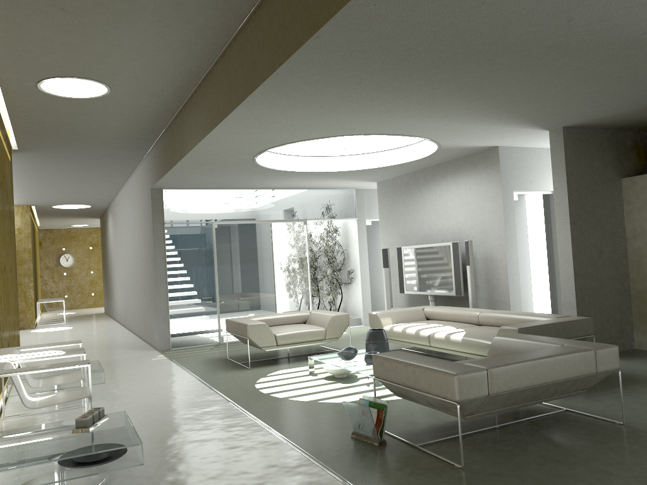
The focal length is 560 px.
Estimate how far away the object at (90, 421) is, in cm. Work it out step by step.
Edge pixels: (72, 431), (104, 410)
Physical size ≈ 25.9 cm
Apparent size = √((104 − 72)² + (431 − 410)²) = 38 px
Distance = focal length × physical size / apparent size = 560 × 25.9 / 38 = 381.7 cm
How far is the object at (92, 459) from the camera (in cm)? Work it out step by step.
Edge pixels: (60, 464), (127, 451)
Physical size ≈ 42.0 cm
Apparent size = √((127 − 60)² + (464 − 451)²) = 68 px
Distance = focal length × physical size / apparent size = 560 × 42.0 / 68 = 345.9 cm
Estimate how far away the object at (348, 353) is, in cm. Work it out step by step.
Edge pixels: (337, 353), (357, 353)
Physical size ≈ 22.2 cm
Apparent size = 357 − 337 = 20 px
Distance = focal length × physical size / apparent size = 560 × 22.2 / 20 = 621.6 cm
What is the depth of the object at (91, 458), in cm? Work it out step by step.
Edge pixels: (73, 460), (113, 453)
Physical size ≈ 25.0 cm
Apparent size = √((113 − 73)² + (460 − 453)²) = 41 px
Distance = focal length × physical size / apparent size = 560 × 25.0 / 41 = 341.5 cm
